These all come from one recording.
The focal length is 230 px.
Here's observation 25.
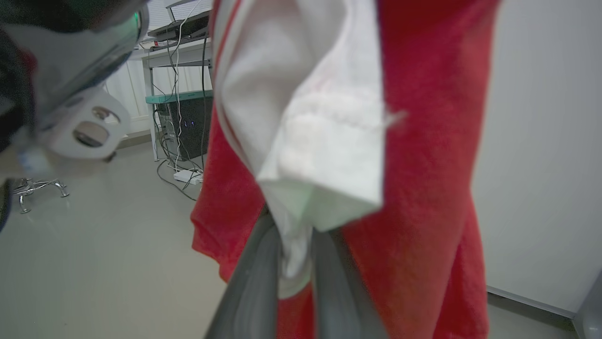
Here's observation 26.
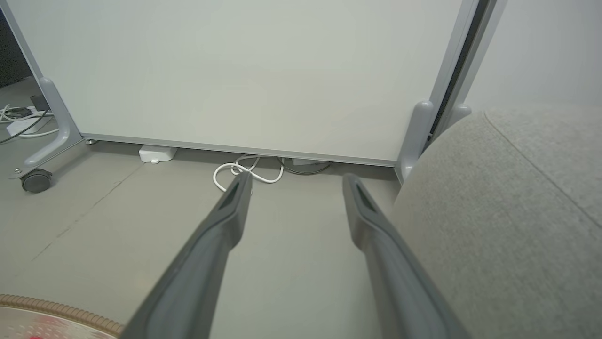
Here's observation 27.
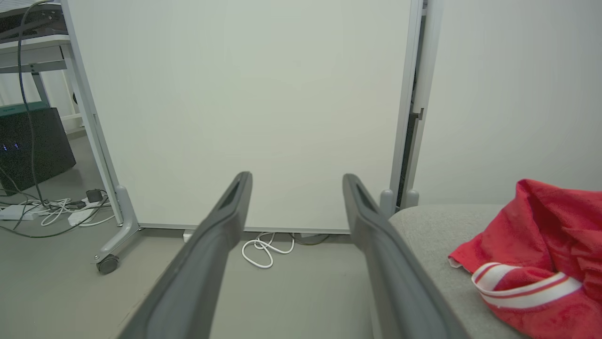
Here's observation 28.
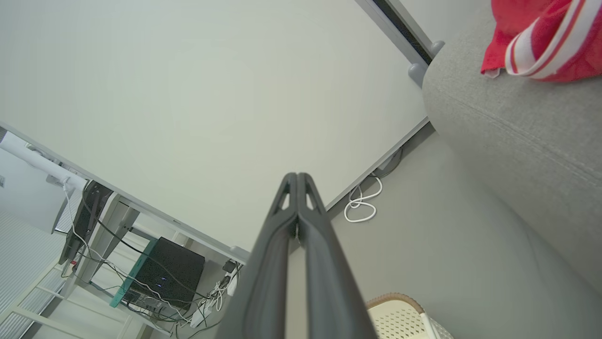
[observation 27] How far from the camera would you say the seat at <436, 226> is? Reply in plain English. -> The camera is separated from the seat at <436, 226> by 397 mm.
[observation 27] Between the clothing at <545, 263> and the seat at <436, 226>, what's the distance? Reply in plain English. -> The distance separating the clothing at <545, 263> and the seat at <436, 226> is roughly 170 mm.
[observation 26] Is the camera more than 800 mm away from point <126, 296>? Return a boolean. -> False
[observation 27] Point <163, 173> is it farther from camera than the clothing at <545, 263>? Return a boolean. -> True
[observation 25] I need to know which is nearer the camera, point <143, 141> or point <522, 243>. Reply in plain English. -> Comparing point <143, 141> and point <522, 243>, the smaller distance from the camera belongs to point <522, 243>.
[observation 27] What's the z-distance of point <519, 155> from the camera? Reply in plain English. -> The z-distance from the camera to point <519, 155> is 665 mm.
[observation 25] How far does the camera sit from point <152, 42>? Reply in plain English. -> The z-distance from the camera to point <152, 42> is 1261 mm.
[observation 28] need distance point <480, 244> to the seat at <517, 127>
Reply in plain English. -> In the real scene, point <480, 244> and the seat at <517, 127> are separated by 384 mm, point to point.
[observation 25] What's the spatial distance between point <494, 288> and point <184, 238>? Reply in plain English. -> A straight line from point <494, 288> to point <184, 238> would be 1071 mm long.
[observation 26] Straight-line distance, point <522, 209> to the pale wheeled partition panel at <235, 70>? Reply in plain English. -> The 3D distance between point <522, 209> and the pale wheeled partition panel at <235, 70> comes to 525 mm.
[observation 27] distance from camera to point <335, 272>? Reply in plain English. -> The depth of point <335, 272> is 752 mm.
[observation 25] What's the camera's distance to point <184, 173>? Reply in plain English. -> The z-distance from the camera to point <184, 173> is 1544 mm.
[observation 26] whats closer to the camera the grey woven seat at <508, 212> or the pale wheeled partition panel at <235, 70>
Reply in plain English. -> Between the grey woven seat at <508, 212> and the pale wheeled partition panel at <235, 70>, the one that comes first in depth is the grey woven seat.
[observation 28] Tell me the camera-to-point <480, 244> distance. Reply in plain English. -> Seen from the camera, point <480, 244> lies at a depth of 487 mm.
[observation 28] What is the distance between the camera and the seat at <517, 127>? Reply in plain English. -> The depth of the seat at <517, 127> is 218 mm.
